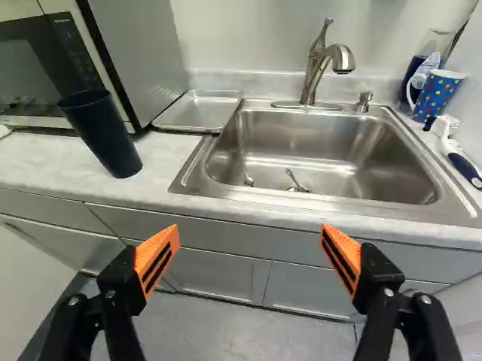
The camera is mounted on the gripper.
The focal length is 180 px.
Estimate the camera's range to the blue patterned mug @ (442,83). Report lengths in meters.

0.490 meters

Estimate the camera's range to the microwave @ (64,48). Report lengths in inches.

14.3 inches

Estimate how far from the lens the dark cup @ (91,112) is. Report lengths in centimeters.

30.4 centimeters

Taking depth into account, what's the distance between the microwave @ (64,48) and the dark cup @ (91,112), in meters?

0.215 meters

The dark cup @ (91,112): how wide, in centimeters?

8.0 centimeters

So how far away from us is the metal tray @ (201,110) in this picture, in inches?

25.9 inches

